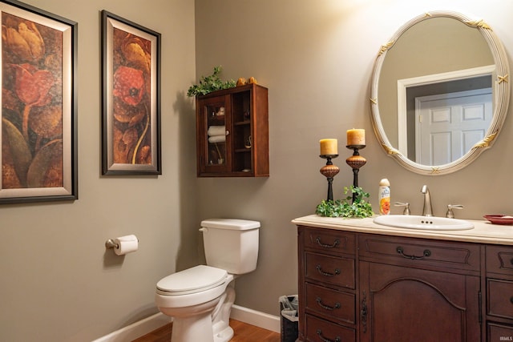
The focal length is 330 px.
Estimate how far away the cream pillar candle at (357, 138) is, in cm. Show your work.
Edge pixels: (346, 137), (365, 137)
Real size ≈ 10.9 cm
Size in pixels = 365 − 346 = 19 px
Depth = focal length × real size ÷ size in pixels = 330 × 10.9 ÷ 19 = 189.3 cm
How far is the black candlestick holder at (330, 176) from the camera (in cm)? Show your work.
Edge pixels: (325, 156), (332, 200)
Real size ≈ 26.4 cm
Size in pixels = √((332 − 325)² + (200 − 156)²) = 45 px
Depth = focal length × real size ÷ size in pixels = 330 × 26.4 ÷ 45 = 193.6 cm
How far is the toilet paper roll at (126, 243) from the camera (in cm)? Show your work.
Edge pixels: (114, 247), (138, 247)
Real size ≈ 16.0 cm
Size in pixels = 138 − 114 = 24 px
Depth = focal length × real size ÷ size in pixels = 330 × 16.0 ÷ 24 = 220.0 cm
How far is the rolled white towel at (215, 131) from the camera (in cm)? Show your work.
Edge pixels: (207, 131), (226, 130)
Real size ≈ 14.2 cm
Size in pixels = √((226 − 207)² + (131 − 130)²) = 19 px
Depth = focal length × real size ÷ size in pixels = 330 × 14.2 ÷ 19 = 246.6 cm
